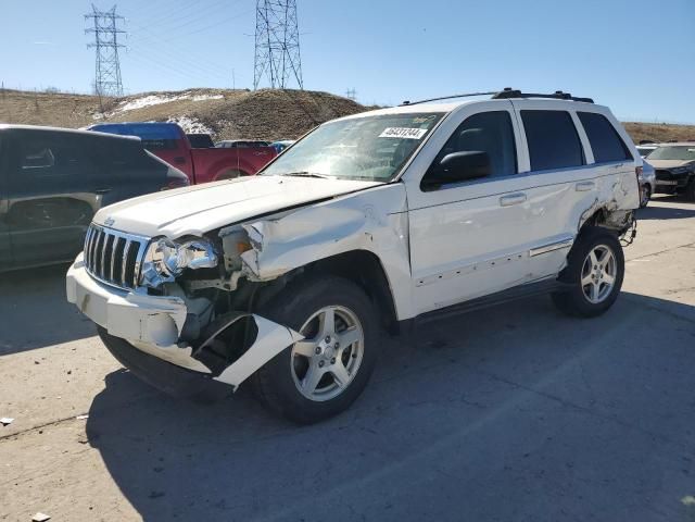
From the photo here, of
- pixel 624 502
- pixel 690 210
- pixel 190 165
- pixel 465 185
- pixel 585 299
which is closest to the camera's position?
pixel 624 502

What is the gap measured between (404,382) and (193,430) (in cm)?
150

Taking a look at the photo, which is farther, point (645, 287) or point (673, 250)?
point (673, 250)

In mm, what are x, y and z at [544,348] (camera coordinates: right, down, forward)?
(1635, 725, 4797)

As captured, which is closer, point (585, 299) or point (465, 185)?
point (465, 185)

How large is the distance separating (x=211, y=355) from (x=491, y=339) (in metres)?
2.77

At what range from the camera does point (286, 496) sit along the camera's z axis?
2844mm

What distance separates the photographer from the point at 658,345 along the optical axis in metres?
4.89

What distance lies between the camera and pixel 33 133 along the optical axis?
6.34m

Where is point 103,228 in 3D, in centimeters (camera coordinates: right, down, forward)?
(-155, -20, 367)

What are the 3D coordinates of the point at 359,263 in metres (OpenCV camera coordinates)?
(0.08, 0.02, 3.73)

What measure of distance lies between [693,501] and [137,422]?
3075 millimetres

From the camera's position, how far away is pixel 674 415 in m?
3.66

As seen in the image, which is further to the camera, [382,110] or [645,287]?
[645,287]

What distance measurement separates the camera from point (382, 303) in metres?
3.81

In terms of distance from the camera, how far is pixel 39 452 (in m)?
3.25

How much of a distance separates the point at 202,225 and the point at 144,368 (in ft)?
3.02

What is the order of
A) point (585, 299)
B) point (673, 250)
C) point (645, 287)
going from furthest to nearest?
point (673, 250) → point (645, 287) → point (585, 299)

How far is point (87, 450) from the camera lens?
3.26m

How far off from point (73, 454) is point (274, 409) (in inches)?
44.6

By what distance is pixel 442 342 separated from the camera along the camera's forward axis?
495 cm

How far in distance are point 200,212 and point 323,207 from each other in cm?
70

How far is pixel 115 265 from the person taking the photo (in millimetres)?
3383
